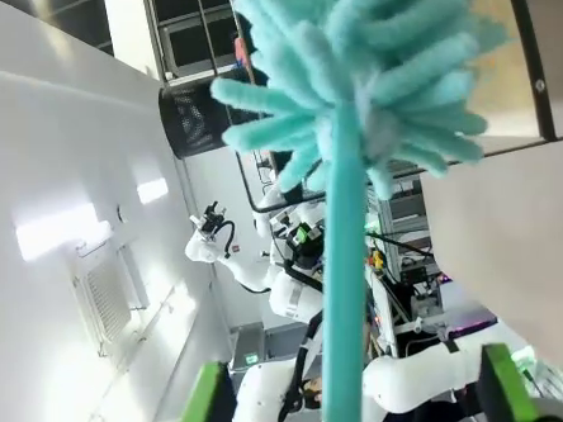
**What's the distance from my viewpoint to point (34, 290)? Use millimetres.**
Depth: 2184 mm.

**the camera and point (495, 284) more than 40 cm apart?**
Yes

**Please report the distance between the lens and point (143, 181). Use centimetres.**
Roughly 434.6 cm.

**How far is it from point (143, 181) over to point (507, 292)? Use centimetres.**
It's about 404.8 cm.

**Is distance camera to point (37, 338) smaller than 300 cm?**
Yes

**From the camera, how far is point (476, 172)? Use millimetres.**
The camera is 733 mm from point (476, 172).

